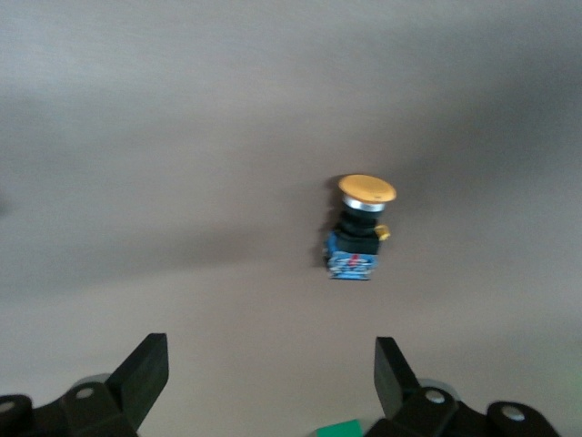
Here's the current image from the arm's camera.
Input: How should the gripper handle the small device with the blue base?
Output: It would be advisable to grasp the device gently by the sides of its body and to avoid pressing on its top.
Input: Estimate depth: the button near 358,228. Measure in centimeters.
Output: 25.4 cm
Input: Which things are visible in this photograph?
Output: The photograph shows two black gripper fingers, a small device with a round top, and part of a green object on a pale grey surface.
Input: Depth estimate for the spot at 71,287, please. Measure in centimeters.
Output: 27.9 cm
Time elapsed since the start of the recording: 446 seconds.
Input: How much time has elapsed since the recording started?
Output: 446 seconds.
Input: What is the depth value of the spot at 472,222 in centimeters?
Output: 29.5 cm
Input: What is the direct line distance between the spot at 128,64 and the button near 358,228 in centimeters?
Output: 18.5 cm
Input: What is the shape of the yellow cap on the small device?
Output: The yellow cap is round and flat, like a disc.
